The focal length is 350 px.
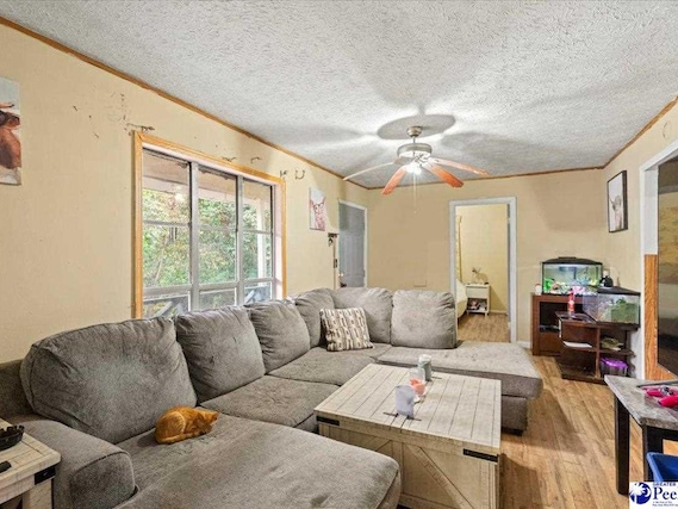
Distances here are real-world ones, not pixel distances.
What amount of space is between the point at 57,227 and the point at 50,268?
22 centimetres

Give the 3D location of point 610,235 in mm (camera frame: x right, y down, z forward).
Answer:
(3345, -235, 4435)

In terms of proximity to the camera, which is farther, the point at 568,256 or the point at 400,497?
the point at 568,256

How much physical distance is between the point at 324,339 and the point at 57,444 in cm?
230

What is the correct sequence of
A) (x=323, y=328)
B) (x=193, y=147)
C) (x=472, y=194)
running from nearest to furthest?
(x=193, y=147)
(x=323, y=328)
(x=472, y=194)

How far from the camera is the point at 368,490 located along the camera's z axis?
1265mm

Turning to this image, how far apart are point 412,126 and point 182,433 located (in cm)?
273

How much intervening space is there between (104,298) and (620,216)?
4.82m

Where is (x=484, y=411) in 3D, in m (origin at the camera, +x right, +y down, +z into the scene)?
(0.75, 0.82, 1.84)

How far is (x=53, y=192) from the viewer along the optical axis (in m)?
1.78

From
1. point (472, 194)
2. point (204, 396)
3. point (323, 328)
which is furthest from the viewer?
point (472, 194)

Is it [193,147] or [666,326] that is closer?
[666,326]

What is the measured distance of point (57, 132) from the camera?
1802 mm

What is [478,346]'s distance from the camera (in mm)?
3267

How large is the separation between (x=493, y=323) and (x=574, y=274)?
2256mm

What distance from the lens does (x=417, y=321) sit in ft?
11.0

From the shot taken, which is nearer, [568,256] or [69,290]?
[69,290]

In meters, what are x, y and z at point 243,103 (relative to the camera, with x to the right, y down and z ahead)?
(-0.70, -1.10, 2.53)

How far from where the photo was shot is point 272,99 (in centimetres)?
248

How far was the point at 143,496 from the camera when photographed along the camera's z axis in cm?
119

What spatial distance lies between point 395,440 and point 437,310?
5.83ft

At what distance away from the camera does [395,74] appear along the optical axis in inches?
84.6

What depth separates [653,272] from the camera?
314 cm
